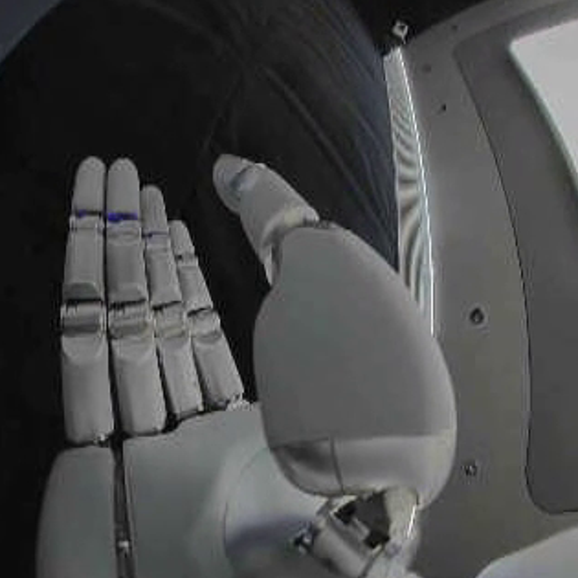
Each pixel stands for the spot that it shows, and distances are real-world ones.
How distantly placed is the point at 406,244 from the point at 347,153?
2.265ft

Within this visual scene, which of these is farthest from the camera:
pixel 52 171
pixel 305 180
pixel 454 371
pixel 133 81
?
pixel 454 371

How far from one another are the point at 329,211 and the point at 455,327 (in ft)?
3.240

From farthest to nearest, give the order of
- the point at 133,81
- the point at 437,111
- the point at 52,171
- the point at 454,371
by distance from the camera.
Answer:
1. the point at 437,111
2. the point at 454,371
3. the point at 133,81
4. the point at 52,171

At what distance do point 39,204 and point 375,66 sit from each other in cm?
251.1

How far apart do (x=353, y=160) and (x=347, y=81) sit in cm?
51.0

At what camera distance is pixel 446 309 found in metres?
1.363

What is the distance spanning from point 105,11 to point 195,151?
41.1 cm

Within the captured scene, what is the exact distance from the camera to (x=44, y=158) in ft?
0.946

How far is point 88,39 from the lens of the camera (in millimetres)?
329

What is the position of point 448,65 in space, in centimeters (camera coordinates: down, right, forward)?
(-148.7, 146.6, 159.8)

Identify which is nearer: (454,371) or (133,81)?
(133,81)

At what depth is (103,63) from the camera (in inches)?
14.32

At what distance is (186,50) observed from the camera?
0.530 m

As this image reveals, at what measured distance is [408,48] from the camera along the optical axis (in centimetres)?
198.2

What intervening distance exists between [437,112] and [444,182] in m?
0.551

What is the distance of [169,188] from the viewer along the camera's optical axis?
490 mm

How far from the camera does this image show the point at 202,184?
553 mm

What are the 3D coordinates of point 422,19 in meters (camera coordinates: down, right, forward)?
(-2.109, 1.475, 1.760)

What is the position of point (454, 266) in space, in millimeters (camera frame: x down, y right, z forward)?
(-89, 1029, 1378)

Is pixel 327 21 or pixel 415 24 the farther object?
pixel 415 24

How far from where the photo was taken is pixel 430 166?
1629 mm
